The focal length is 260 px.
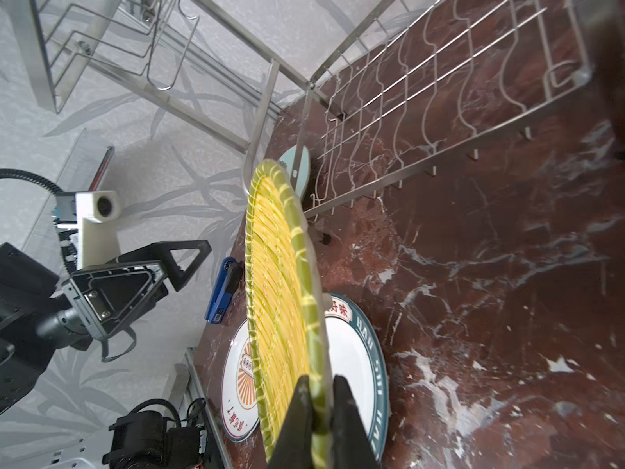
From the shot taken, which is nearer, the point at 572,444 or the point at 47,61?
the point at 572,444

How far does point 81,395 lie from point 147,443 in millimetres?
403

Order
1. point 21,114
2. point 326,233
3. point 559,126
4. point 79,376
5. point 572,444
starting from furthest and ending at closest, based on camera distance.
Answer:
point 79,376
point 21,114
point 326,233
point 559,126
point 572,444

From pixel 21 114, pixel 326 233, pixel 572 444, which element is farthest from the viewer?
pixel 21 114

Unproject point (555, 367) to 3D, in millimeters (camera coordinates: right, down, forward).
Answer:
(161, 82, 169)

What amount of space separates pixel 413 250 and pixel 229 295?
0.48 metres

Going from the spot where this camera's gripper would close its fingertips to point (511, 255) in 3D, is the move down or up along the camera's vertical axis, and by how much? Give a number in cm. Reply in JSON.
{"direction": "up", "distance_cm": 3.5}

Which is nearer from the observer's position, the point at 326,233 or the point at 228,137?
the point at 228,137

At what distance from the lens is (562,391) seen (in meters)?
0.16

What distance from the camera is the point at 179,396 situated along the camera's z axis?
2.188ft

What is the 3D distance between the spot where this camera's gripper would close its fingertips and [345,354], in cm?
23.0

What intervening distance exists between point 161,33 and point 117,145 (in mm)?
288

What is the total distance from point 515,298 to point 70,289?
0.39m

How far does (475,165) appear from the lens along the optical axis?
258mm

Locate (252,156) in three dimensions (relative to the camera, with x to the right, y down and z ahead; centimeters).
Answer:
(-8.0, -9.6, 35.3)

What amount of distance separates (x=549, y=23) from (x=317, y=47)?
44.3 centimetres

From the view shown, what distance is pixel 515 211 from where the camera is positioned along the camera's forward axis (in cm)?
21.7

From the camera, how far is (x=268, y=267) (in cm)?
19.9

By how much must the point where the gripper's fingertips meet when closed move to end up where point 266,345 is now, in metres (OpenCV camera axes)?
(-0.037, 0.030, 0.114)

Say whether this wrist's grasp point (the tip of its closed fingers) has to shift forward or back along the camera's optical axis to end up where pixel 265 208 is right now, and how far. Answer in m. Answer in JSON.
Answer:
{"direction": "forward", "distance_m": 0.091}

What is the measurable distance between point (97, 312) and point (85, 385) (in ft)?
2.01

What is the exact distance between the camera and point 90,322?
25.9cm

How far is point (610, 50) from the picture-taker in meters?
0.12

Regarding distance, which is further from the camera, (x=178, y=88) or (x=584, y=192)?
(x=178, y=88)

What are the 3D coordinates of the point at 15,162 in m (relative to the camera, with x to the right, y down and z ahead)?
(-0.629, -0.144, 0.575)

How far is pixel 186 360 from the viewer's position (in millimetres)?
756

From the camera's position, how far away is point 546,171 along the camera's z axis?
208mm
